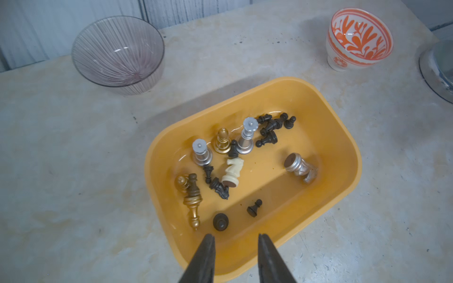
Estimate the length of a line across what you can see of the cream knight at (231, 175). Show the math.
Actual size ≈ 4.0 cm
Opposite edges: (228, 186), (236, 158)
Size in the image = √((236 - 228)² + (186 - 158)²) = 29 px
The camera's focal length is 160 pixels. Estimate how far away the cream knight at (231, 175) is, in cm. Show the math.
Distance from the camera = focal length × actual size / size in the image = 160 × 4.0 / 29 = 22.1 cm
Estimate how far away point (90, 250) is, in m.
0.193
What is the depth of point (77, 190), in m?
0.210
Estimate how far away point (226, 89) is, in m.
0.280
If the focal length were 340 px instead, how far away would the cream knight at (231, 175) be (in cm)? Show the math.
Distance from the camera = focal length × actual size / size in the image = 340 × 4.0 / 29 = 46.9 cm
